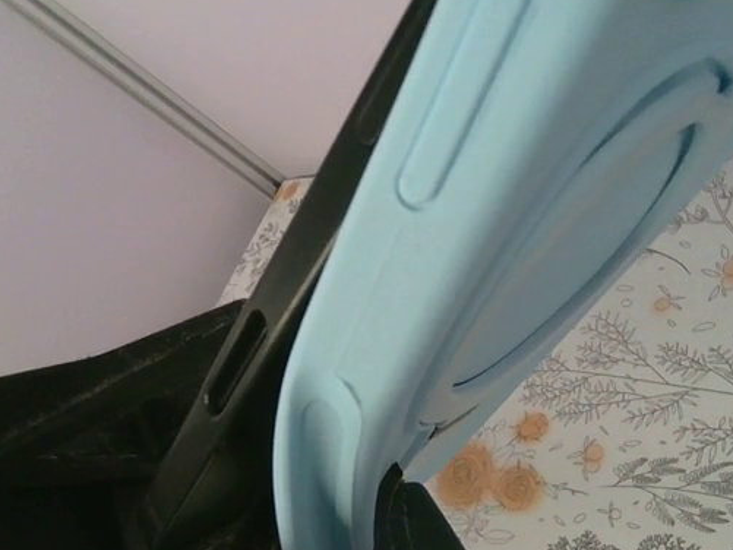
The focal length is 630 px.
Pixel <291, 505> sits 6.9 cm from the camera.
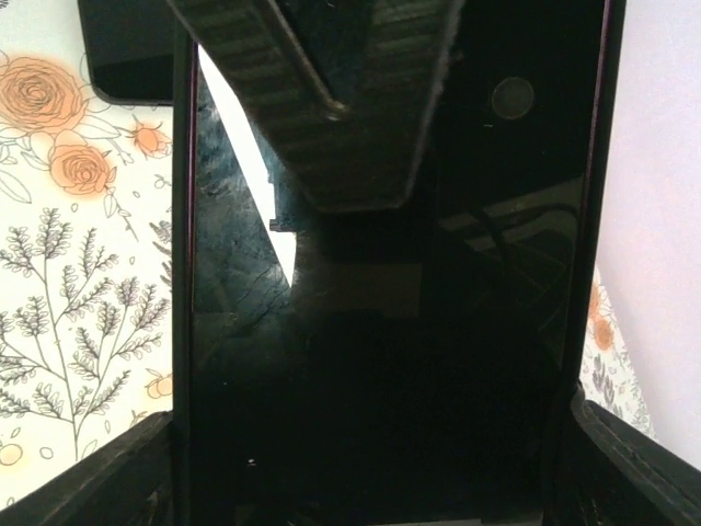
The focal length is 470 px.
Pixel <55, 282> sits 23.1 cm from the camera.
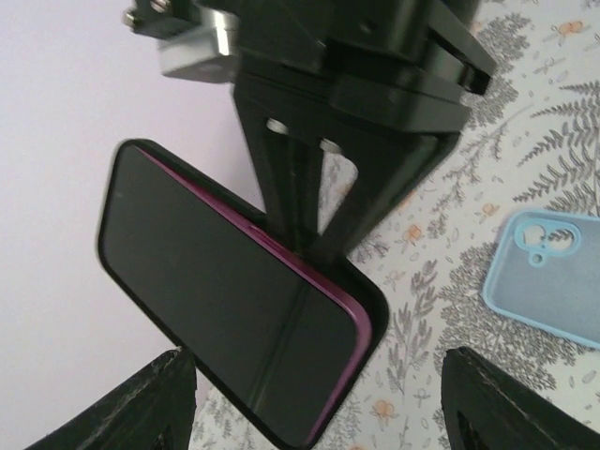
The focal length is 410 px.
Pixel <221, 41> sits 15.5 cm from the camera.
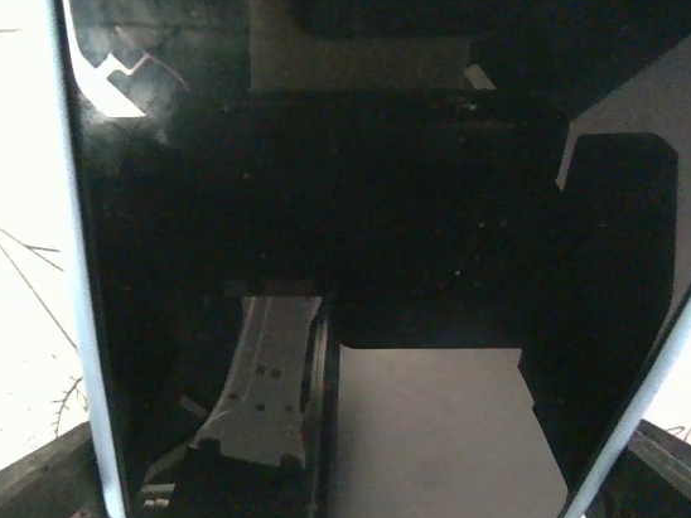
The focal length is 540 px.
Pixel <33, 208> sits 7.1 cm from the camera.
